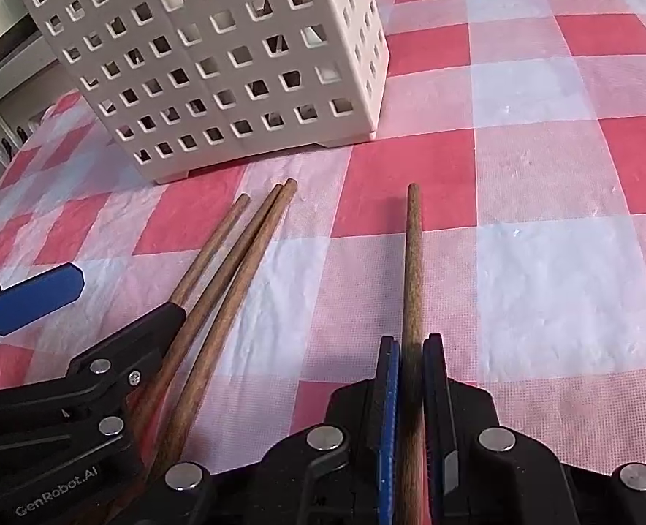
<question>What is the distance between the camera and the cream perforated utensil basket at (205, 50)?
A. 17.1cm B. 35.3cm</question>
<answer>A</answer>
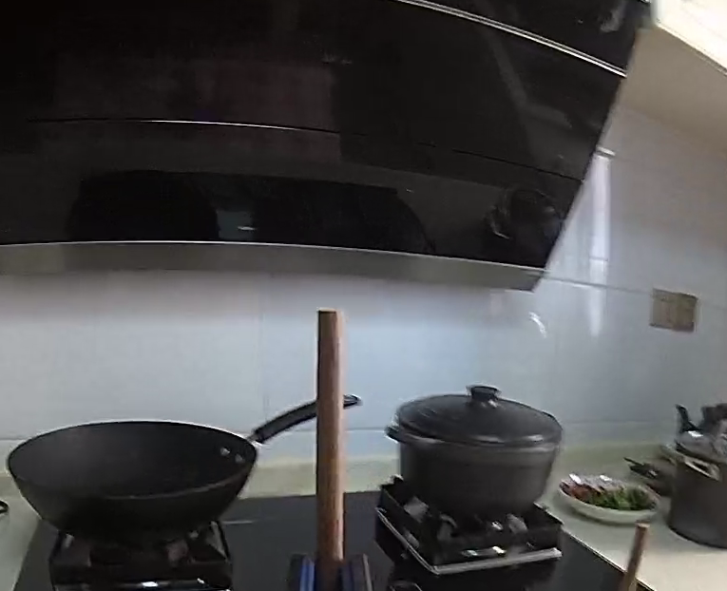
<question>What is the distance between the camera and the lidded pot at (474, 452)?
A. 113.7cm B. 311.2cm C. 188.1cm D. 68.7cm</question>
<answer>D</answer>
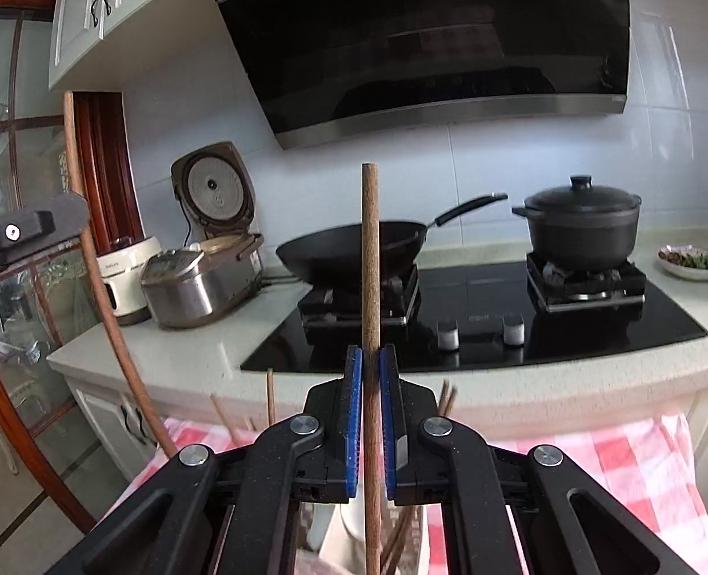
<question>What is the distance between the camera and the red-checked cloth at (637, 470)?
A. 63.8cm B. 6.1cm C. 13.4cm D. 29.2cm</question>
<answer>D</answer>
